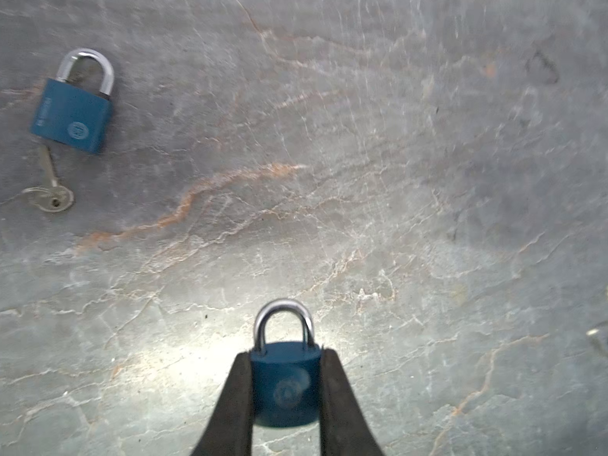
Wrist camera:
Treating the picture as a map oriented with south at the top, which is further south: the padlock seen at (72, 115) or the silver key seen at (51, 198)? the padlock
Which side of the photo is the silver key seen at (51, 198) on, right or left? left
Would a gripper entering from the left border of the photo reach the padlock sooner than one entering from the right border? yes
